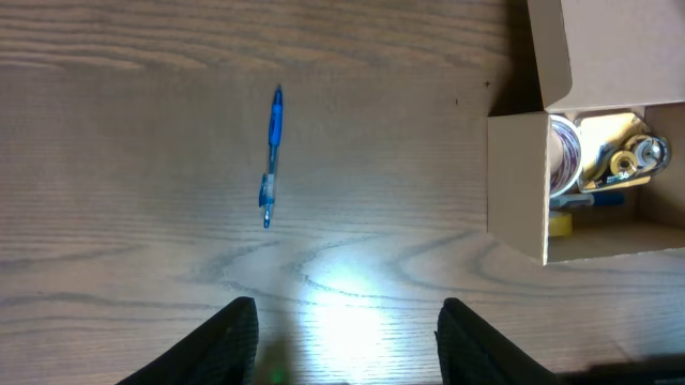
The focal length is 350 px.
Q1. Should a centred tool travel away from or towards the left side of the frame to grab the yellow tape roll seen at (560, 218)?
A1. away from

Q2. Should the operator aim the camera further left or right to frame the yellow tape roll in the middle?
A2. right

